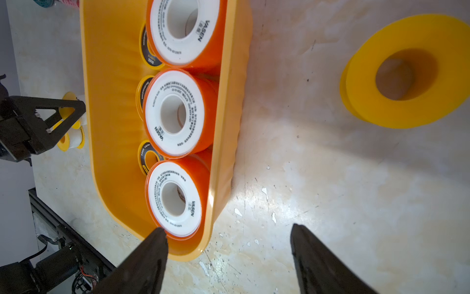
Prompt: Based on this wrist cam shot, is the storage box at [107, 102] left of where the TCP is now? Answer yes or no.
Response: Yes

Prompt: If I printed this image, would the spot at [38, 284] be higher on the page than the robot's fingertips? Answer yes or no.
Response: No.

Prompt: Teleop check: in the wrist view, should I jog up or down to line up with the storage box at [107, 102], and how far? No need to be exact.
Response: 0.04 metres up in the tool frame.

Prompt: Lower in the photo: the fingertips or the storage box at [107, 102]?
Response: In the photo, the fingertips appear lower than the storage box at [107, 102].

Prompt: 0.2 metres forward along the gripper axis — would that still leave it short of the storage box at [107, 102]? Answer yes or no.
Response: No

